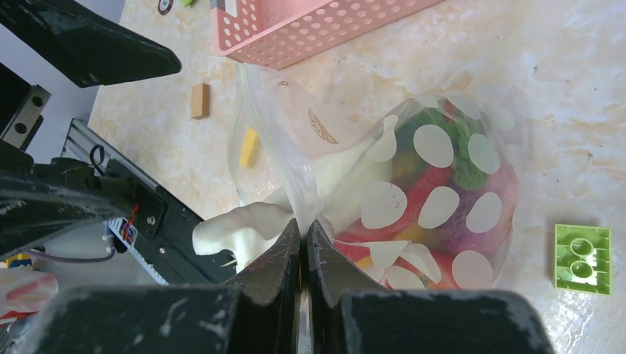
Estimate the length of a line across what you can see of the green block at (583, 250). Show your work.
True size ≈ 4.8 cm
Endpoints: (582, 292), (584, 226)
Apparent size = √((584 − 582)² + (292 − 226)²) = 66 px
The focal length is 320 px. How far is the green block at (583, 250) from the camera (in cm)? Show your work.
Depth = focal length × true size ÷ apparent size = 320 × 4.8 ÷ 66 = 23.3 cm
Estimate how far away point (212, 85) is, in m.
0.479
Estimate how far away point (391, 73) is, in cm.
33.7
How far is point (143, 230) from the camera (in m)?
0.524
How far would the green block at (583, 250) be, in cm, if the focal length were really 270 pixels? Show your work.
Depth = focal length × true size ÷ apparent size = 270 × 4.8 ÷ 66 = 19.6 cm
